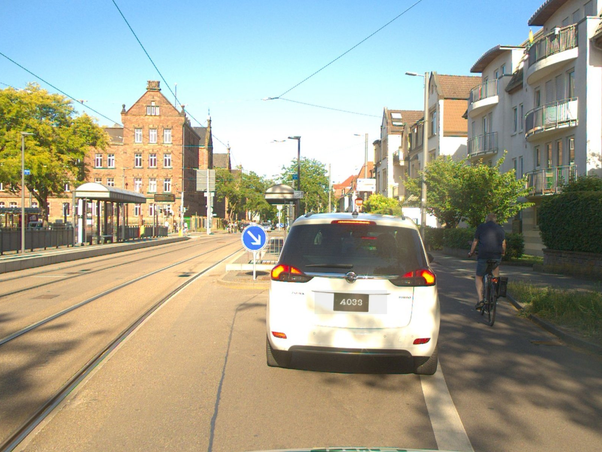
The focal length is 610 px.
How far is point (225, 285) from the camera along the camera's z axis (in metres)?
14.7

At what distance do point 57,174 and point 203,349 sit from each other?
50.5 m

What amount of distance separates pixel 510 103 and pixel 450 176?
5.56m

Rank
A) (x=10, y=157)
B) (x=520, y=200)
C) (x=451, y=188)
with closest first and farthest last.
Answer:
(x=451, y=188)
(x=520, y=200)
(x=10, y=157)

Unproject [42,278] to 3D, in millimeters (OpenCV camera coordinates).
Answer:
(-7098, 1366, 17031)

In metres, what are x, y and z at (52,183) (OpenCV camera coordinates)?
(-21.79, -3.60, 54.43)

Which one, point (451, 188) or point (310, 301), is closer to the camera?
point (310, 301)

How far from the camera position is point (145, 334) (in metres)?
8.51

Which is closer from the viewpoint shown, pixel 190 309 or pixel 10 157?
pixel 190 309

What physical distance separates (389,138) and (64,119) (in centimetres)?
3318

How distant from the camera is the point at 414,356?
6.29 metres

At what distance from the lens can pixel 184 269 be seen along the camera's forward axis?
20153 mm

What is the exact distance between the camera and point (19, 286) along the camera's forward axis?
15.1 m

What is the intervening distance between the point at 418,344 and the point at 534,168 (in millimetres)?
26595

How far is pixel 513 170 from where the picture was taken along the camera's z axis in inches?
1340

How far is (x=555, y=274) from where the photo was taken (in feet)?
56.7

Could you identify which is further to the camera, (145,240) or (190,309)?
(145,240)

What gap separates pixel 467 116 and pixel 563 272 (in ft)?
80.9

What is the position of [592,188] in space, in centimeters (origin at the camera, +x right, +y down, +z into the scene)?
(903, -112, 1844)

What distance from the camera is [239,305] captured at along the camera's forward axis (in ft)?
37.5

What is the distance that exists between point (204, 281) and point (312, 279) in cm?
1023

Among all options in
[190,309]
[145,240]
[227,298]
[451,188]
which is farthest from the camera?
[145,240]

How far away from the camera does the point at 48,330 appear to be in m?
8.83
